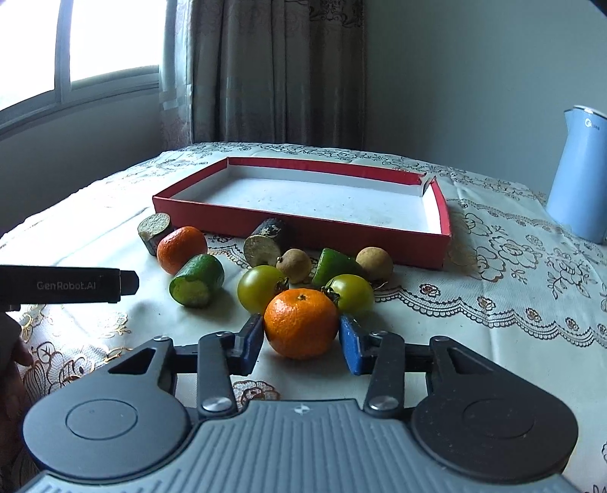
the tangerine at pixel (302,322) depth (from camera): 12.5 centimeters
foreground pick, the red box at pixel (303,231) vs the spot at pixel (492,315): The spot at pixel (492,315)
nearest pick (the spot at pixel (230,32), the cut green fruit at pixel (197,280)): The cut green fruit at pixel (197,280)
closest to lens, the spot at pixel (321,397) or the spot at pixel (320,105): The spot at pixel (321,397)
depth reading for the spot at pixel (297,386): 14.3 centimeters
